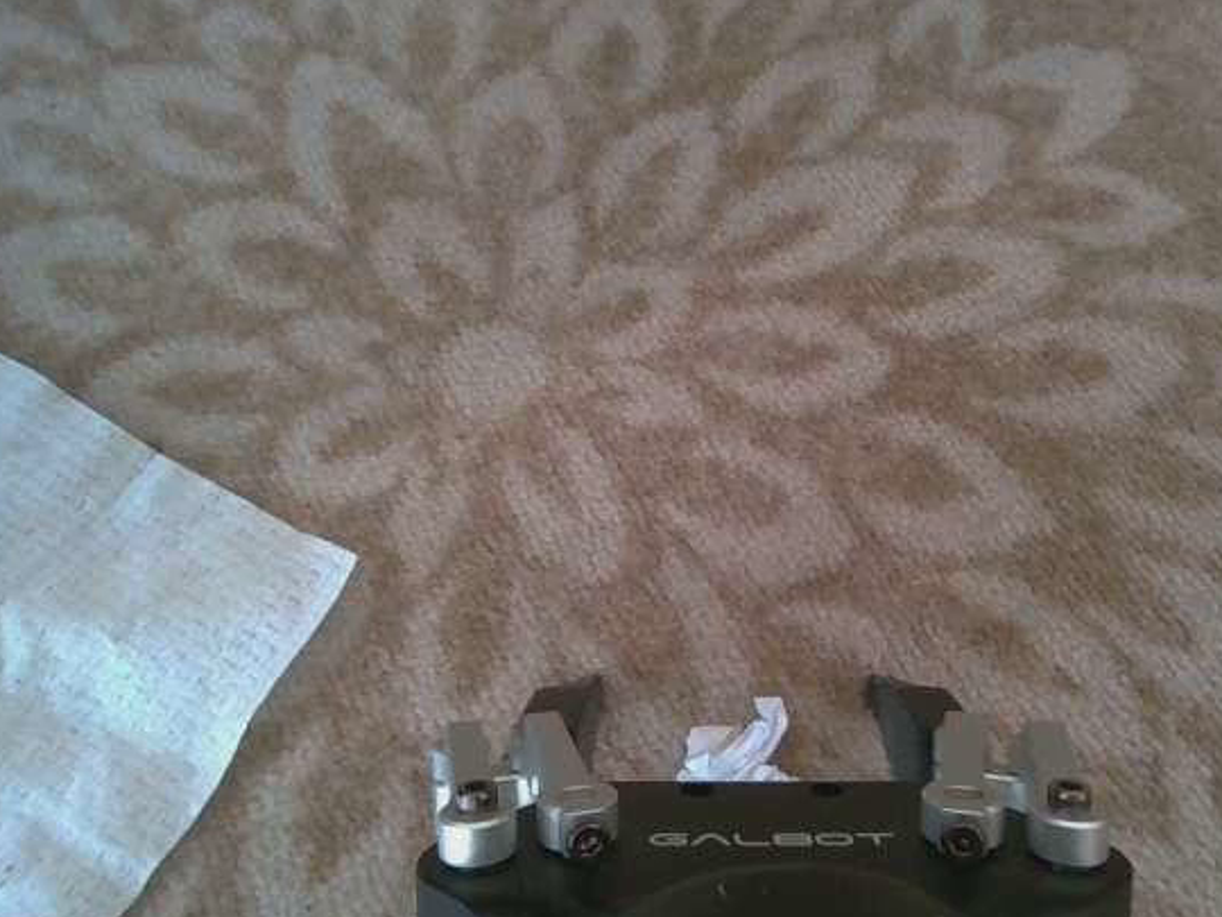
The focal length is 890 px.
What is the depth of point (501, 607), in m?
0.237
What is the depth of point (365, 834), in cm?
21.7
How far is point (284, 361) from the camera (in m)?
0.260
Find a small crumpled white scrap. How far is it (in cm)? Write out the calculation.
Position in the image: (736, 741)
Edge pixels: (689, 738), (781, 738)
Apparent size = 781 - 689 = 92 px
Physical size: about 2.4 cm
Distance = focal length * physical size / apparent size = 890 * 2.4 / 92 = 23.2 cm
